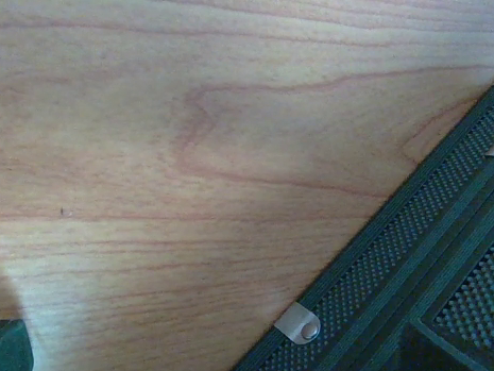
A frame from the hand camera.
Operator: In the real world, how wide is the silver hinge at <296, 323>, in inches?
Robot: 0.5 in.
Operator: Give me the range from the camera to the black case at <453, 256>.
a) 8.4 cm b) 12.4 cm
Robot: b) 12.4 cm
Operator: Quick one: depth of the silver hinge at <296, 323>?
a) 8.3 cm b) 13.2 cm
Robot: b) 13.2 cm
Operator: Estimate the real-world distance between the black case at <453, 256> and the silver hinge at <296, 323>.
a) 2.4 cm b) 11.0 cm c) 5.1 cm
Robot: c) 5.1 cm
